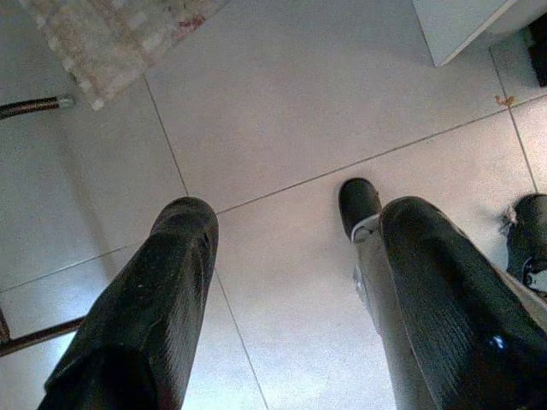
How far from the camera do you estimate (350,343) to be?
0.642 meters

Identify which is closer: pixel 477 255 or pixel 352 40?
pixel 477 255

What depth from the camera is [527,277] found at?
55.9cm

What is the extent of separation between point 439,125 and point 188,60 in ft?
1.519

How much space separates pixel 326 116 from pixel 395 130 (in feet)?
0.392

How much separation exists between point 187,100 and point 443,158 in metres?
0.468

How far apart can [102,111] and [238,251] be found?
379mm

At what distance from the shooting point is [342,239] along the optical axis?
24.59 inches

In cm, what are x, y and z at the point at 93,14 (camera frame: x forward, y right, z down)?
(66.1, -34.8, -36.4)

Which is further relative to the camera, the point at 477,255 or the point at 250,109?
the point at 250,109

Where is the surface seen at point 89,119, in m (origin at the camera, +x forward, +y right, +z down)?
(0.678, -0.365, -0.167)

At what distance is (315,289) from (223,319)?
7.52 inches

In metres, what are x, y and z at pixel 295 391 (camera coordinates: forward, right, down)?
(0.667, 0.038, 0.363)

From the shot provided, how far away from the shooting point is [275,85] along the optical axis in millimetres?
619

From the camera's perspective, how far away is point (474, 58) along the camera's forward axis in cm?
57.1

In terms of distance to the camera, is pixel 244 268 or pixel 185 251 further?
pixel 244 268

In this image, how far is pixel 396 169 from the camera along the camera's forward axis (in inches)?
23.65

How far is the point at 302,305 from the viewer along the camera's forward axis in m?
0.647

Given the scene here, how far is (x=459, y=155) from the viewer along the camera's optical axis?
58.6 centimetres

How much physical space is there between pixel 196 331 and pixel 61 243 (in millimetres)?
749

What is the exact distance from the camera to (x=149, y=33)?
649 mm
